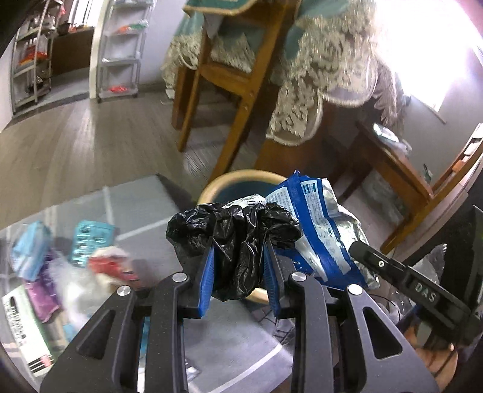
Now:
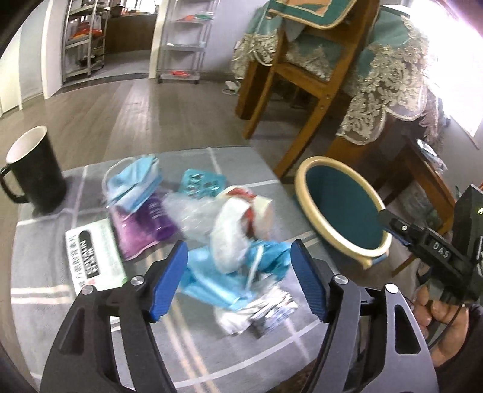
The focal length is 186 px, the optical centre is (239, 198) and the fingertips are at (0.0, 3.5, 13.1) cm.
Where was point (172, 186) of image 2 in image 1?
[66, 244]
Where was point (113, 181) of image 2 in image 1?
[14, 253]
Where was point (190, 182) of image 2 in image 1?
[80, 237]
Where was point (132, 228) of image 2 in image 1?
[38, 294]
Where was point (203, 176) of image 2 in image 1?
[93, 228]
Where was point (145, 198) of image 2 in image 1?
[39, 266]
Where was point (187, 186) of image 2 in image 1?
[78, 243]
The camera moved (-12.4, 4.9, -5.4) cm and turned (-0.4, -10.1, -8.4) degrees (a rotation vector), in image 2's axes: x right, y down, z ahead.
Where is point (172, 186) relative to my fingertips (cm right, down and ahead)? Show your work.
Same point in image 1: (66, 244)
Lens distortion: too large to triangulate
Depth by eye: about 27.9 cm
Right of the camera: about -10.6 cm
Down from the camera: about -1.9 cm
From the fingertips = (right, down, depth) - fingertips = (-10.6, -1.9, 27.9) - (0.0, 3.5, 13.1) = (-10.6, -5.4, 14.8) cm
Would the fingertips close on that exact spot? no
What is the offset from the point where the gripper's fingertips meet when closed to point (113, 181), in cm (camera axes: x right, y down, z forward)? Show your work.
Same point in image 1: (14, 253)
Lens distortion: too large to triangulate
Depth by eye: about 19.0 cm
Right of the camera: about -15.5 cm
Down from the camera: about -2.0 cm
From the fingertips = (right, down, depth) - fingertips = (-15.5, -2.0, 19.0) - (0.0, 3.5, 13.1) = (-15.5, -5.5, 5.9) cm
Would the fingertips close on that exact spot? no
